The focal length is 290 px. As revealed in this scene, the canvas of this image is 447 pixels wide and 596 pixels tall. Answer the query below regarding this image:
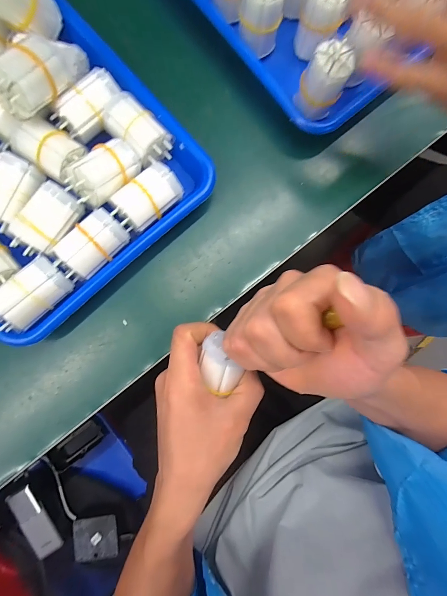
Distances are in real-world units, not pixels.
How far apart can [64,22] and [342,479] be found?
0.537m

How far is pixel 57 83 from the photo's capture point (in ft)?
0.793

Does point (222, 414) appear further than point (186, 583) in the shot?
No

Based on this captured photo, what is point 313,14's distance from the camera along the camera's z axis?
0.871 ft

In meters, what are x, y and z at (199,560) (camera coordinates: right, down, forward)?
(-0.025, 0.279, 0.307)

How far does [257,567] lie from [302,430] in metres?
0.150

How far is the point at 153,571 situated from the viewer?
23.7 cm

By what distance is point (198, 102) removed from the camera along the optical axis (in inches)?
12.01

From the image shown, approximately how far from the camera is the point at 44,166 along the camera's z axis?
25.5cm

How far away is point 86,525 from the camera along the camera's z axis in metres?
0.531

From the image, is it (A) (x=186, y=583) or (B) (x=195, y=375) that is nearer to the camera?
(B) (x=195, y=375)

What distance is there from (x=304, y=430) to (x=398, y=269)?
1.438 ft

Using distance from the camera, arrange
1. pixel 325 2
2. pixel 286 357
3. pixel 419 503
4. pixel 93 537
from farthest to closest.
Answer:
pixel 93 537 > pixel 325 2 > pixel 419 503 > pixel 286 357

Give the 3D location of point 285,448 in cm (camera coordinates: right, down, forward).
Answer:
(7.8, 19.0, 36.5)

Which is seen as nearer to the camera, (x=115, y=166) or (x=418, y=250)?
(x=115, y=166)

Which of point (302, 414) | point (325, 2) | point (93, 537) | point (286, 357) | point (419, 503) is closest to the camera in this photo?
point (286, 357)

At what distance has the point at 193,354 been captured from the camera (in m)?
0.231

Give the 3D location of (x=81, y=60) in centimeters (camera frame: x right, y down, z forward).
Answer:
(-13.4, -22.3, 27.1)

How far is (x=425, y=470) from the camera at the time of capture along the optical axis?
8.62 inches

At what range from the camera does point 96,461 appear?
0.570 meters

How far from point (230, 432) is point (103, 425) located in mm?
441

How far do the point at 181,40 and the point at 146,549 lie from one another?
50.2 cm
